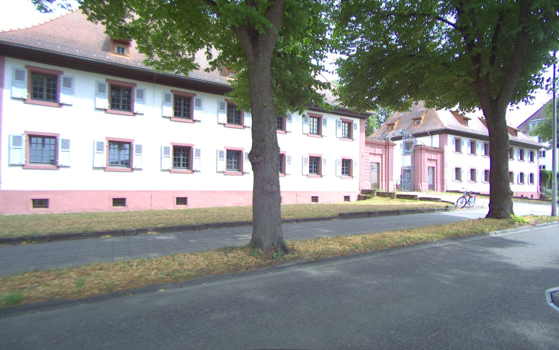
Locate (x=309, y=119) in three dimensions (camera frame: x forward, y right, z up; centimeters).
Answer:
(2175, 214, 419)

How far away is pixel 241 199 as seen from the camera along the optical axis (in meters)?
18.6

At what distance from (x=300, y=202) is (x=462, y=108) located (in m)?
9.15

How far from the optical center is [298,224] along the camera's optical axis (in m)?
9.23

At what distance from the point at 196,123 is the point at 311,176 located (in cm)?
911

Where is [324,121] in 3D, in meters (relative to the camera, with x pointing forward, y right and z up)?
(22.18, 3.34, 4.12)

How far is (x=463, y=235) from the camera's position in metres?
8.02

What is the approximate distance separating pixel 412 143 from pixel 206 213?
24581 millimetres

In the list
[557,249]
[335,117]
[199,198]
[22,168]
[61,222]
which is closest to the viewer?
[557,249]

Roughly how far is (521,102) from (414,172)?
17.8 m

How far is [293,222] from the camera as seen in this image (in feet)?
31.5

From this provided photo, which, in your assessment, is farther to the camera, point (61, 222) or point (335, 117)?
point (335, 117)

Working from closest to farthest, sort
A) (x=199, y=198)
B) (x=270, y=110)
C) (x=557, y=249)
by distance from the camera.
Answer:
1. (x=270, y=110)
2. (x=557, y=249)
3. (x=199, y=198)

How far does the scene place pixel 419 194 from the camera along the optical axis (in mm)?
22669

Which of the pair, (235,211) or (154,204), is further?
(154,204)

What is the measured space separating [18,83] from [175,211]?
9.53m

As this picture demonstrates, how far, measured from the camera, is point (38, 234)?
661 cm

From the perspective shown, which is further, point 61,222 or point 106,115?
point 106,115

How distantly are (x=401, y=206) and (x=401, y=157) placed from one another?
23.0 meters

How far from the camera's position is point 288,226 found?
876cm

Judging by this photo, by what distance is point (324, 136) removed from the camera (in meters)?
22.2

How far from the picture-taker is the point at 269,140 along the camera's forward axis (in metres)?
5.67

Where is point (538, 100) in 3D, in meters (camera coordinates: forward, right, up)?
(24.64, 22.09, 6.31)
